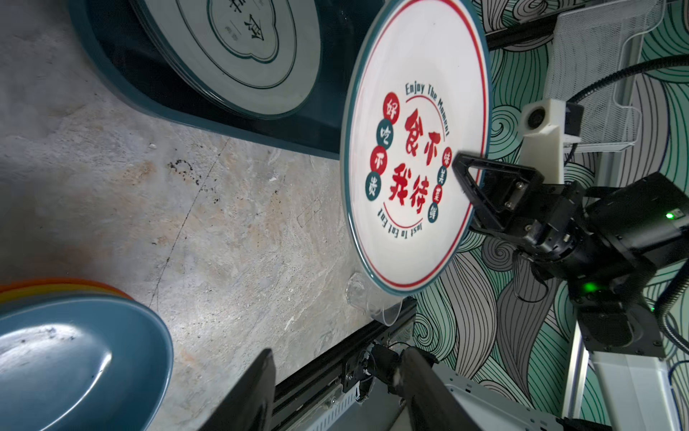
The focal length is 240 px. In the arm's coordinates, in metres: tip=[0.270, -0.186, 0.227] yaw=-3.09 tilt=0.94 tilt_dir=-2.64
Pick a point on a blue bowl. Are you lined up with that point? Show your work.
Blue bowl: pixel (87, 347)
Going straight down, the gripper lands at: (157, 263)
Gap right in the image ≈ -0.055 m
Gap up in the image ≈ -0.032 m
Image right, in the arm's axes = (cos(yaw), sin(yaw)) = (cos(-3.09), sin(-3.09)) = (-0.999, -0.052)
Image up, in the arm's axes = (-sin(yaw), cos(yaw)) = (0.052, -0.999)
Move = gap right × image right + gap up × image up = -0.055 × (-0.999, -0.052) + (-0.032) × (0.052, -0.999) = (0.053, 0.035) m
New position = tip + move = (0.270, -0.186) + (0.053, 0.035) = (0.323, -0.151) m
Length of the move = √(0.053² + 0.035²) = 0.064 m
Lined up (within 0.02 m)? 0.064 ≥ 0.02, so no
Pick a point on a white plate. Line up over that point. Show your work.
White plate: pixel (242, 48)
Going straight down, the gripper lands at: (157, 263)
Gap right in the image ≈ 0.076 m
Gap up in the image ≈ 0.199 m
Image right, in the arm's axes = (cos(yaw), sin(yaw)) = (cos(-3.09), sin(-3.09)) = (-0.999, -0.052)
Image up, in the arm's axes = (-sin(yaw), cos(yaw)) = (0.052, -0.999)
Move = gap right × image right + gap up × image up = 0.076 × (-0.999, -0.052) + 0.199 × (0.052, -0.999) = (-0.066, -0.203) m
New position = tip + move = (0.270, -0.186) + (-0.066, -0.203) = (0.204, -0.389) m
Length of the move = √((-0.066)² + (-0.203)²) = 0.213 m
Already lined up (within 0.02 m)? 0.213 ≥ 0.02, so no
